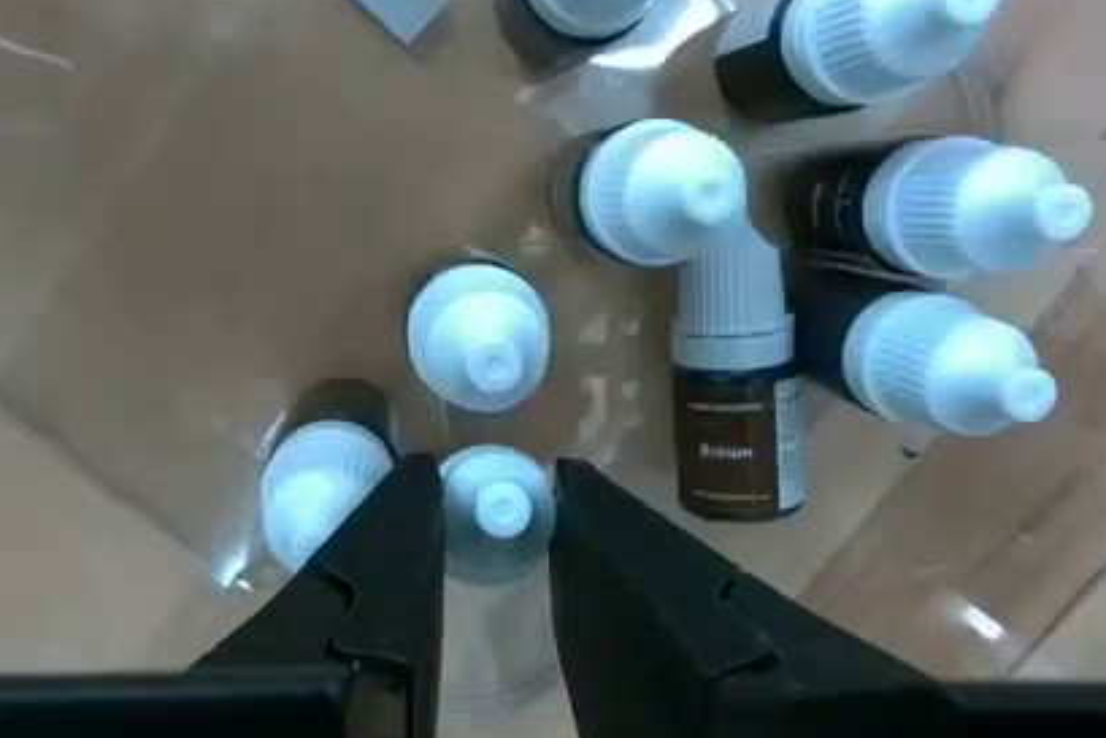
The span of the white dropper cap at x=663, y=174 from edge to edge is 21 millimeters.
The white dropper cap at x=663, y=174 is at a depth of 108 millimeters.
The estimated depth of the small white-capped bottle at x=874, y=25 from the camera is 104 millimeters.
